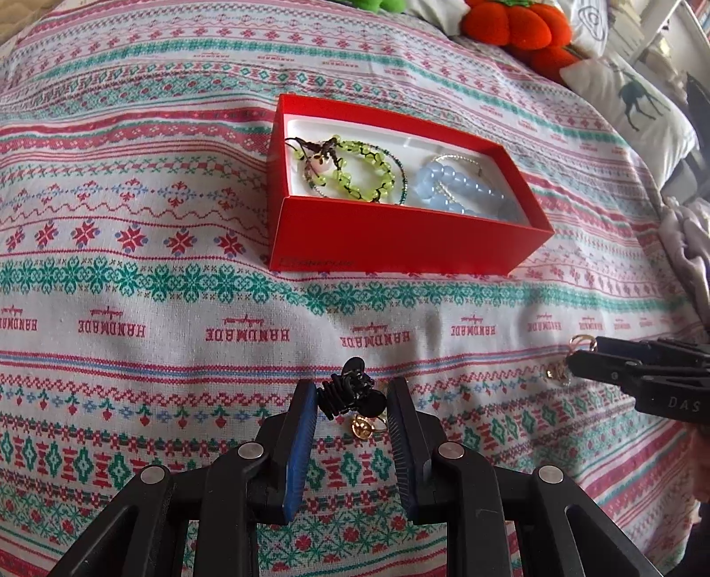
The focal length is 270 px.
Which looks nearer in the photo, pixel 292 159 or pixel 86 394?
pixel 86 394

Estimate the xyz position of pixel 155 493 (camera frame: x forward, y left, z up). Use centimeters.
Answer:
(5.7, 4.8, -4.7)

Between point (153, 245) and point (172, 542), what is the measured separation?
0.143 meters

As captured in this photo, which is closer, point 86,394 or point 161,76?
point 86,394

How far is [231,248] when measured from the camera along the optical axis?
164 mm

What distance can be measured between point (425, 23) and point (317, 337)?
79.5cm

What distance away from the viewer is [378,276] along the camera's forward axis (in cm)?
19.4

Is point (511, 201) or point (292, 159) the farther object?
point (511, 201)

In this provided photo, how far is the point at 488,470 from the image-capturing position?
2.66 inches

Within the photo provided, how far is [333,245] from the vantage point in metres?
0.167

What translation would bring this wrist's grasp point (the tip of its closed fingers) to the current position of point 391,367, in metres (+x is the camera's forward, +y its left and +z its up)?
(0.046, -0.020, -0.003)

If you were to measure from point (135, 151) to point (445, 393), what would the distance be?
25.2cm

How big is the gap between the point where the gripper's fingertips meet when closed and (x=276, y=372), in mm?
43

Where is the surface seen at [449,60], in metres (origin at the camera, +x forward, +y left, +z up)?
(0.362, -0.135, 0.342)

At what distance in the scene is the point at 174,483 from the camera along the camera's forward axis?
6.6 centimetres

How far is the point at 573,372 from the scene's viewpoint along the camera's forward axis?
0.206m

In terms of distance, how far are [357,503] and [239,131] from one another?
0.251m

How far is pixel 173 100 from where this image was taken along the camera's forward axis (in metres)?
0.200

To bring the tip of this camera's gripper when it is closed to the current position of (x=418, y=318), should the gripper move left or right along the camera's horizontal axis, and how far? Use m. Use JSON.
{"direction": "right", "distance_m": 0.037}

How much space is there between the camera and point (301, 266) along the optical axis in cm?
18.0

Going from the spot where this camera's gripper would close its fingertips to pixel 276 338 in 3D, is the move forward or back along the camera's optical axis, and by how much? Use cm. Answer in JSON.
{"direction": "forward", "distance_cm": 2.6}

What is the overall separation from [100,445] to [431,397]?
0.175 meters

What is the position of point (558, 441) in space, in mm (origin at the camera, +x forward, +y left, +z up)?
(180, -143, -100)

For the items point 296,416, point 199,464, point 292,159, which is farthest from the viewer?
point 292,159

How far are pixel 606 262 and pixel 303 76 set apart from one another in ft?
1.282

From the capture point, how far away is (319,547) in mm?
115

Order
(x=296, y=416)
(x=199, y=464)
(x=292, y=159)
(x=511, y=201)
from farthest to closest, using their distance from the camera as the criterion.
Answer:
(x=511, y=201)
(x=292, y=159)
(x=199, y=464)
(x=296, y=416)
